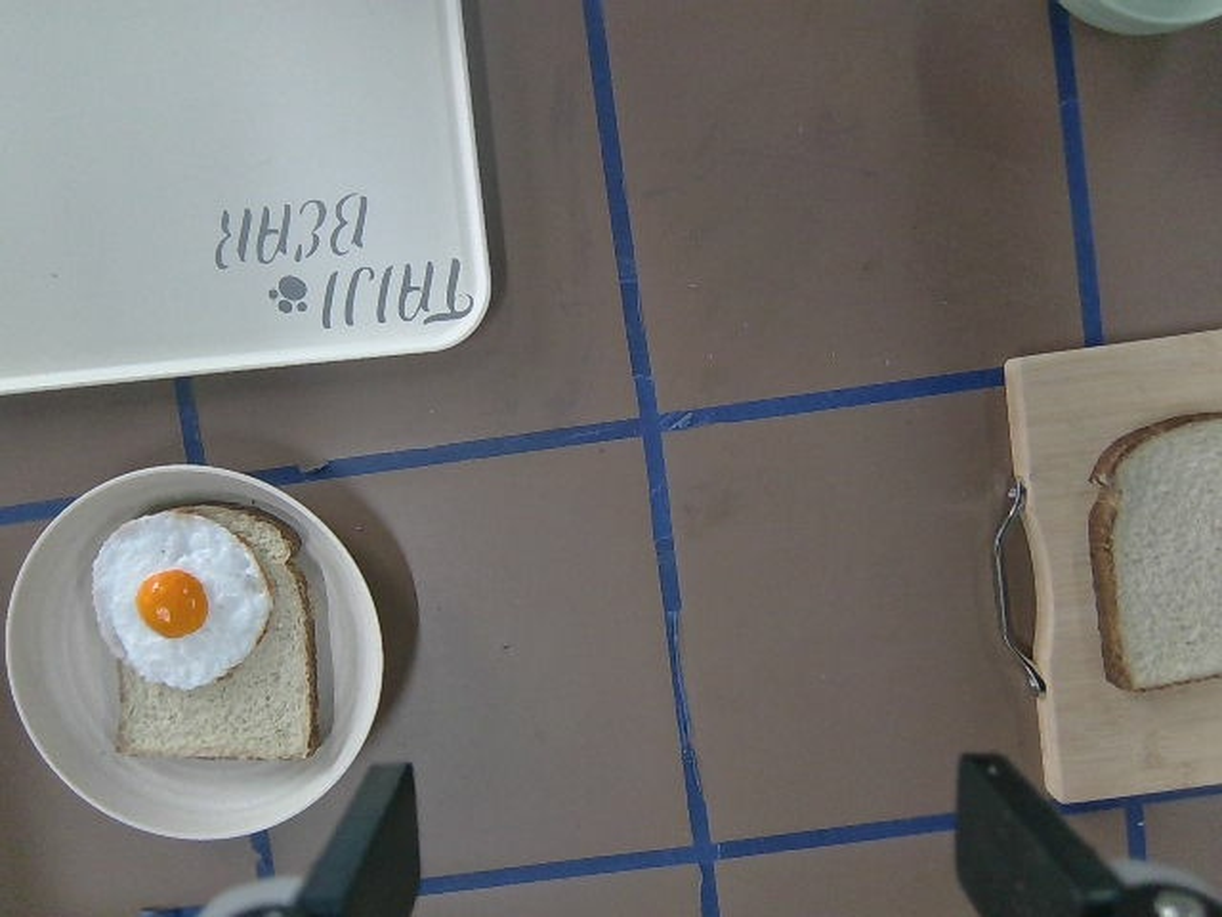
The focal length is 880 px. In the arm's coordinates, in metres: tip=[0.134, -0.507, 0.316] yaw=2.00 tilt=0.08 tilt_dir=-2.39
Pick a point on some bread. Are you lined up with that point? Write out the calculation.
Bread: pixel (1156, 514)
Going straight down, the gripper lands at: (654, 555)
Error right in the picture ~ 0.253 m
Error up in the picture ~ 0.019 m
Picture right, in the arm's axes = (cos(yaw), sin(yaw)) = (cos(2.00), sin(2.00)) = (-0.416, 0.909)
Picture up, in the arm's axes = (-sin(yaw), cos(yaw)) = (-0.909, -0.416)
Move = error right * picture right + error up * picture up = 0.253 * (-0.416, 0.909) + 0.019 * (-0.909, -0.416) = (-0.123, 0.222) m
Target = tip + move = (0.134, -0.507) + (-0.123, 0.222) = (0.011, -0.285) m
Distance to move = sqrt((-0.123)**2 + 0.222**2) = 0.254 m
Lined up (within 0.02 m)? 0.254 >= 0.02, so no
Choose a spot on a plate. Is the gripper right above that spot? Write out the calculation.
Plate: pixel (62, 667)
Going straight down, the gripper lands at: (654, 555)
Error right in the picture ~ -0.319 m
Error up in the picture ~ -0.055 m
Picture right, in the arm's axes = (cos(yaw), sin(yaw)) = (cos(2.00), sin(2.00)) = (-0.416, 0.909)
Picture up, in the arm's axes = (-sin(yaw), cos(yaw)) = (-0.909, -0.416)
Move = error right * picture right + error up * picture up = -0.319 * (-0.416, 0.909) + (-0.055) * (-0.909, -0.416) = (0.183, -0.267) m
Target = tip + move = (0.134, -0.507) + (0.183, -0.267) = (0.317, -0.774) m
Distance to move = sqrt(0.183**2 + (-0.267)**2) = 0.324 m
Lined up (within 0.02 m)? 0.324 >= 0.02, so no
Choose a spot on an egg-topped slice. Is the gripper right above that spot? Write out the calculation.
Egg-topped slice: pixel (180, 587)
Going straight down, the gripper lands at: (654, 555)
Error right in the picture ~ -0.242 m
Error up in the picture ~ -0.009 m
Picture right, in the arm's axes = (cos(yaw), sin(yaw)) = (cos(2.00), sin(2.00)) = (-0.416, 0.909)
Picture up, in the arm's axes = (-sin(yaw), cos(yaw)) = (-0.909, -0.416)
Move = error right * picture right + error up * picture up = -0.242 * (-0.416, 0.909) + (-0.009) * (-0.909, -0.416) = (0.109, -0.216) m
Target = tip + move = (0.134, -0.507) + (0.109, -0.216) = (0.243, -0.723) m
Distance to move = sqrt(0.109**2 + (-0.216)**2) = 0.242 m
Lined up (within 0.02 m)? 0.242 >= 0.02, so no
